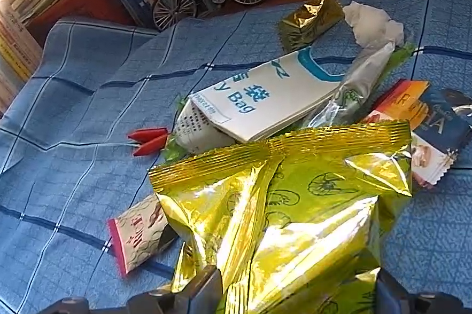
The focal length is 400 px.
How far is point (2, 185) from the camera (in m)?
0.454
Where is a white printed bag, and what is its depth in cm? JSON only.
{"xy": [266, 95], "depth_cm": 27.4}
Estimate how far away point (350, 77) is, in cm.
25.0
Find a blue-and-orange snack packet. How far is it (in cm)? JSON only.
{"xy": [443, 126], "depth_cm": 21.4}
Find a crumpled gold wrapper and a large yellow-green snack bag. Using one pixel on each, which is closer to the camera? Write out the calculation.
Crumpled gold wrapper: at (312, 19), depth ≈ 33.9 cm
Large yellow-green snack bag: at (292, 224), depth ≈ 14.0 cm
Comparison: 14.0 < 33.9
Closer: large yellow-green snack bag
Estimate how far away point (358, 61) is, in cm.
25.5
